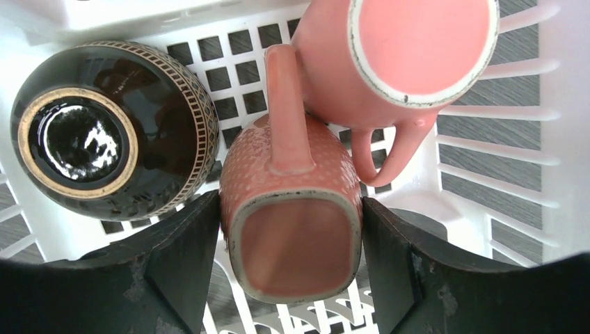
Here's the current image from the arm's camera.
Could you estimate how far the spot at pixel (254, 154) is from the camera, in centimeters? 12.1 cm.
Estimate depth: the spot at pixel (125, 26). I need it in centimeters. 16.4 cm.
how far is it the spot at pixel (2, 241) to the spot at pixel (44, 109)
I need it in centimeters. 8.7 cm.
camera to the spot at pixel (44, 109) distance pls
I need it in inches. 5.3 in.
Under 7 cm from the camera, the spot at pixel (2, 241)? No.
